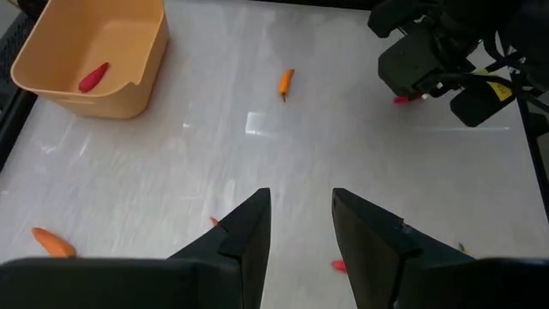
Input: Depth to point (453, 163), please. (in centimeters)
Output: 37.6 cm
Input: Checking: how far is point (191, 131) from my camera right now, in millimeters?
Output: 392 mm
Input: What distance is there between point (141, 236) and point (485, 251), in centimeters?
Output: 41.9 cm
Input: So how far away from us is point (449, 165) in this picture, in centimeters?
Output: 37.6 cm
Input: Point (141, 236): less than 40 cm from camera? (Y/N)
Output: Y
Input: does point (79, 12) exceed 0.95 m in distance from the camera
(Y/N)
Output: N
